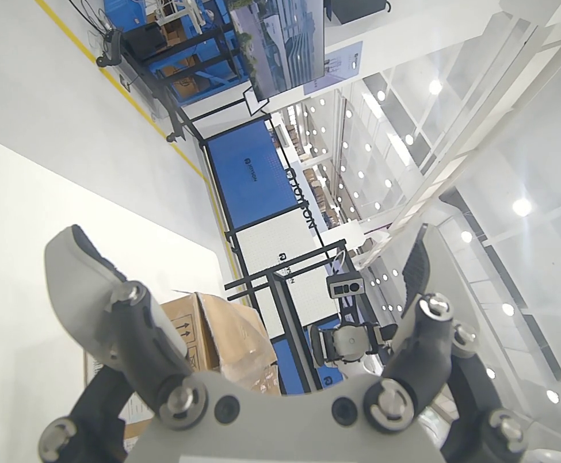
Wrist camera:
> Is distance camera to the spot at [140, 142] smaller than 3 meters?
Yes
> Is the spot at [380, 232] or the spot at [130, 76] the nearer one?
The spot at [130, 76]
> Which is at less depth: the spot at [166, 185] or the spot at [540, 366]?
The spot at [166, 185]
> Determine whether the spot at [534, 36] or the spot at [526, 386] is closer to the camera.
The spot at [534, 36]
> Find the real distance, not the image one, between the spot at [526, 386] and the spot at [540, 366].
Approximately 0.55 meters
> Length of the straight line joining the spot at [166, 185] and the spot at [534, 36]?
Approximately 5.33 meters
